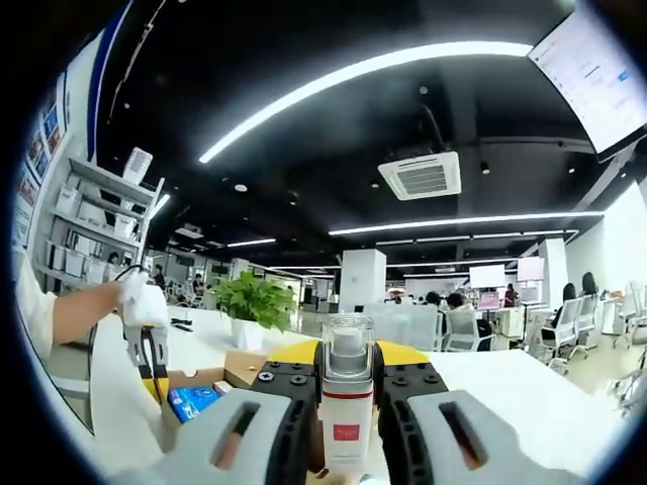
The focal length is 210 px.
Prompt: how far away is pixel (456,254) from the camera in this shot
In meters, please. Digits only.
Response: 4.90

Prompt: What's farther from the viewpoint: pixel (225,213) or pixel (301,238)?
Response: pixel (301,238)

Prompt: Guess how far pixel (511,254) is from the lens. In meters, please. Digits only.
Response: 4.47

Prompt: Pixel (363,205) and pixel (241,416): which of them is farther from the lens?
Response: pixel (363,205)

Prompt: Roughly how far is pixel (456,254) from pixel (363,205) in the actual scene (meters)? Digits only.
Response: 3.02

Prompt: Tell me if pixel (504,321) is nearer to the camera than 2.8 m.
Response: No

